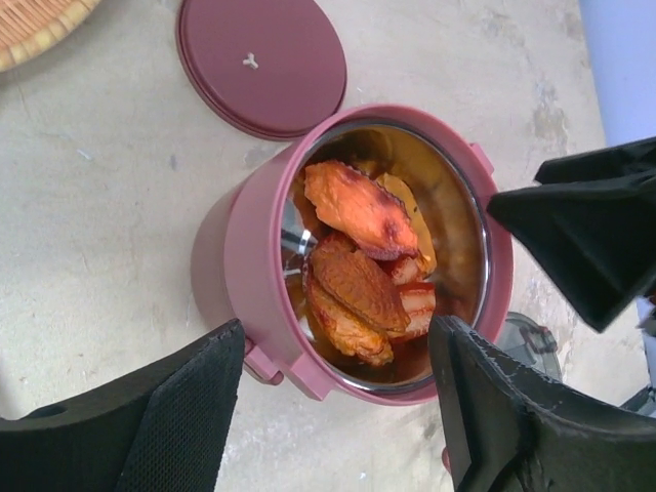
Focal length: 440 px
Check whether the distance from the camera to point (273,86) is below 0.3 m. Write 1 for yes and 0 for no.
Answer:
0
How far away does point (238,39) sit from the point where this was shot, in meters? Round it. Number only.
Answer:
0.34
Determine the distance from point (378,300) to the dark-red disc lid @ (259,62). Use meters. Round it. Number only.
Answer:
0.23
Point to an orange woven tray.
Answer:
(0,31)
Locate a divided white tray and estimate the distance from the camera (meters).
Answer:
not in view
